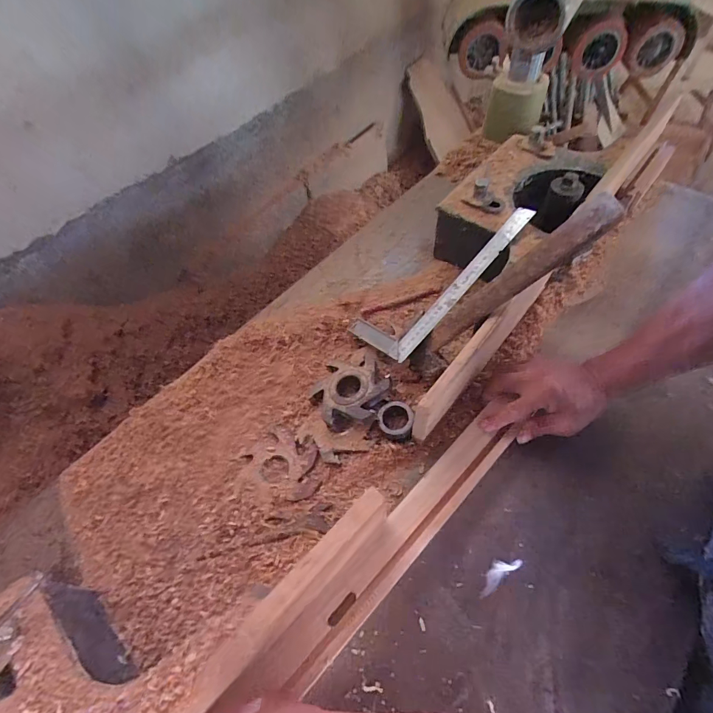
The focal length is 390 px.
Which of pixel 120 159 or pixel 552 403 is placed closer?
pixel 552 403

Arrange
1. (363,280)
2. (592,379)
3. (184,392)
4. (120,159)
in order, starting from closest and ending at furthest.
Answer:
(592,379), (184,392), (363,280), (120,159)

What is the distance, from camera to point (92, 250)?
937 mm

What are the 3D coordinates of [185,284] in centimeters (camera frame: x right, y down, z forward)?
(-50.6, -21.3, 116.1)

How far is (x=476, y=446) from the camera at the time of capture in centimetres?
48.7

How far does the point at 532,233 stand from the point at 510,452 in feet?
0.993

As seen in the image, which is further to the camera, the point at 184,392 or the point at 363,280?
the point at 363,280

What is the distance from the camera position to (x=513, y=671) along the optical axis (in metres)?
0.393

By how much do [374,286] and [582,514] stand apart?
0.445 metres

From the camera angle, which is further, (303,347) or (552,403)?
(303,347)

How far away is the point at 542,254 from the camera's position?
0.426m

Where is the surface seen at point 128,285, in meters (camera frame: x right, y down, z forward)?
(-0.602, -0.187, 1.036)

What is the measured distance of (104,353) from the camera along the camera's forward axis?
3.250ft

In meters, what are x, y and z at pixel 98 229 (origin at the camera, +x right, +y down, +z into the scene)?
(-0.609, -0.301, 0.930)

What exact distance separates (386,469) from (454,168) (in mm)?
623

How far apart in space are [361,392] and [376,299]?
197mm

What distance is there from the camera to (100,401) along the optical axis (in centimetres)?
95.4

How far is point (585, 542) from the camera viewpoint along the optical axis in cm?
45.7

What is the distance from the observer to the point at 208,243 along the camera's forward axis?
1176mm

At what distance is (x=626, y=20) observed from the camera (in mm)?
874

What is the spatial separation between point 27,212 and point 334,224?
32.75 inches

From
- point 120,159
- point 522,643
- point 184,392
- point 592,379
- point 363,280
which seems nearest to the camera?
point 522,643

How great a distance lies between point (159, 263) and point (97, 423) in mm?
451
